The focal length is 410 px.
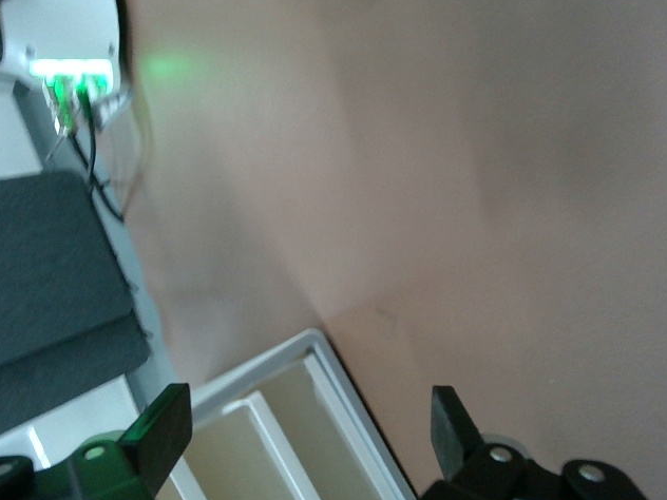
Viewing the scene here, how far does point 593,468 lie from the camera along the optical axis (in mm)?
95

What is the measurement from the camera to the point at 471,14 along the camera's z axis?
207mm

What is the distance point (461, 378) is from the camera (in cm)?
28.3

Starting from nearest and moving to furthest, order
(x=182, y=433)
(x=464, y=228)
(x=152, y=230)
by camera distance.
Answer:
(x=182, y=433), (x=464, y=228), (x=152, y=230)

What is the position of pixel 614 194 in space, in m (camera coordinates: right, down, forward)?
(0.131, -0.026, 0.188)

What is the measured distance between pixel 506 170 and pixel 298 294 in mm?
227

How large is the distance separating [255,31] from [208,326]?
0.38 metres

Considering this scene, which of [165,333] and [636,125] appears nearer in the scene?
[636,125]

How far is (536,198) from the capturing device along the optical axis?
213 mm

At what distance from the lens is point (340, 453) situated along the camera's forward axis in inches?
14.30

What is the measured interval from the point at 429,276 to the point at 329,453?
0.19m

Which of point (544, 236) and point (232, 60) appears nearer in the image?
point (544, 236)

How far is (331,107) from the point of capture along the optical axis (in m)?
0.29

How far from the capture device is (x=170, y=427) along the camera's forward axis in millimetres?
132

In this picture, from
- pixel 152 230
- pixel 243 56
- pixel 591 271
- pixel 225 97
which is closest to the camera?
pixel 591 271

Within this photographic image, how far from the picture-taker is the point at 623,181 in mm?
184

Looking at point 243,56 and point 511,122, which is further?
point 243,56

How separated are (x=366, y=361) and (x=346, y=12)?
0.861 feet

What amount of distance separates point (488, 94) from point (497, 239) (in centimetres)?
8.0

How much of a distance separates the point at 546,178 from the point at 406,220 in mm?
92

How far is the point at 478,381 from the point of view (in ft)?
0.90

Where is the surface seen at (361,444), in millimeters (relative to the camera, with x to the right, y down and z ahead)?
(25, 173, 360)

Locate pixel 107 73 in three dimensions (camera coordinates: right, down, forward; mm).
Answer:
(-260, -203, 470)
